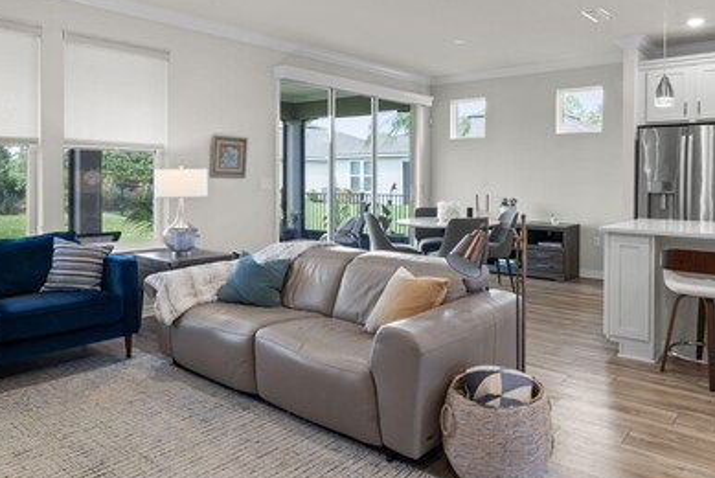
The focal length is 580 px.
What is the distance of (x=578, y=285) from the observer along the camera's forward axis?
22.4 ft

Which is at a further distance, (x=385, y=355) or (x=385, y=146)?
(x=385, y=146)

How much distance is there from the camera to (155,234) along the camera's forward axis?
5.54 meters

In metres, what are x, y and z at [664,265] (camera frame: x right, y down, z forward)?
(2.01, 0.17, 3.65)

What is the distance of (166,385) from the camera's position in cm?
368

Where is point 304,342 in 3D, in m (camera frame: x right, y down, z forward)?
(-0.26, 0.53, 3.00)

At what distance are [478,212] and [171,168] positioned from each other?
4.34 meters

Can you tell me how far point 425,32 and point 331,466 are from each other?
469 cm

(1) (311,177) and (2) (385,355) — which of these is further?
(1) (311,177)

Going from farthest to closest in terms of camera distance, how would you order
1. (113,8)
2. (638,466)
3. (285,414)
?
1. (113,8)
2. (285,414)
3. (638,466)

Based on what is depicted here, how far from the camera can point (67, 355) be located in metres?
4.32

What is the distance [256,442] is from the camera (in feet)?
9.39

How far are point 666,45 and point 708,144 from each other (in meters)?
1.29

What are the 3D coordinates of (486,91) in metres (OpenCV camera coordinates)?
(1.85, -2.11, 8.14)

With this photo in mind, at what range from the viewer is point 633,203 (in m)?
6.15

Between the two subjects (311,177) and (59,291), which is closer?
(59,291)

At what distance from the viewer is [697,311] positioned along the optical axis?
12.9 feet

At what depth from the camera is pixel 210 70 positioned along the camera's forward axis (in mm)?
5793

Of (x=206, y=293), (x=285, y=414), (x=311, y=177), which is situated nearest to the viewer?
(x=285, y=414)

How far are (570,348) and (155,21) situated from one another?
179 inches

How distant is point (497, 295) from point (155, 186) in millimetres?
3306

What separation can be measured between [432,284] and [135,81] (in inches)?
143

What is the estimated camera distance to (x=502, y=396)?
7.69ft
